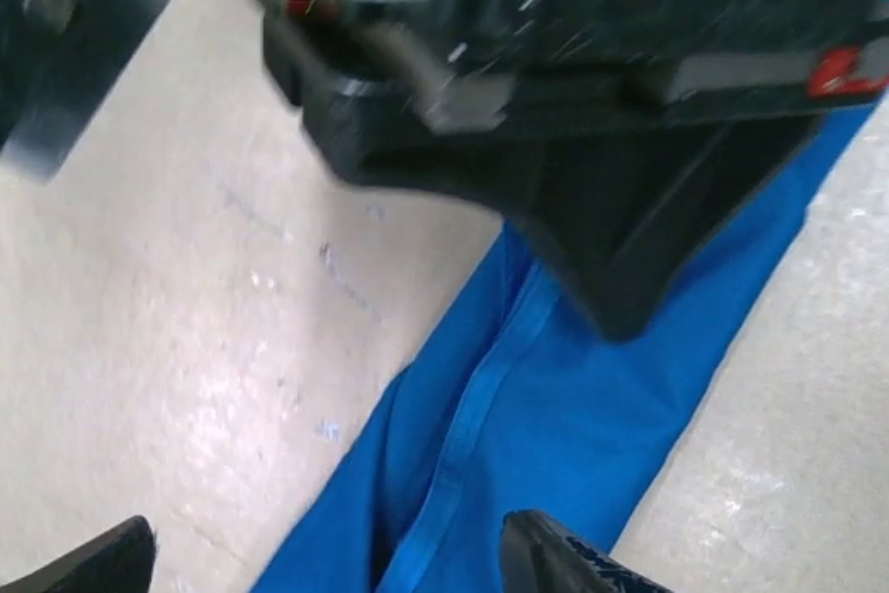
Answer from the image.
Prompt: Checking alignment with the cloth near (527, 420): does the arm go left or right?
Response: right

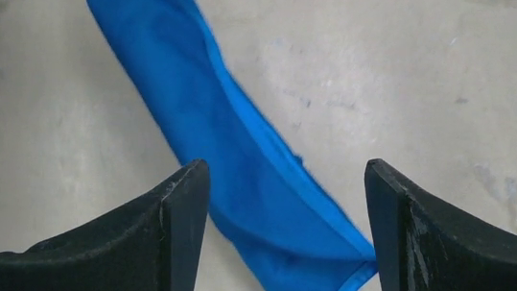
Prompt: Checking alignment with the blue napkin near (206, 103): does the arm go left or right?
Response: left

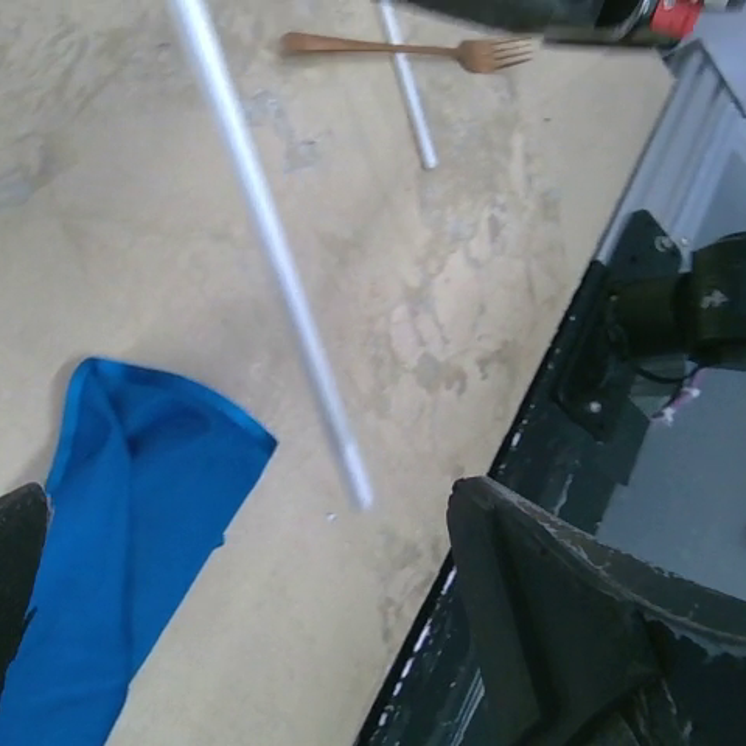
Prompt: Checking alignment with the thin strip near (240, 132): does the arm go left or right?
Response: left

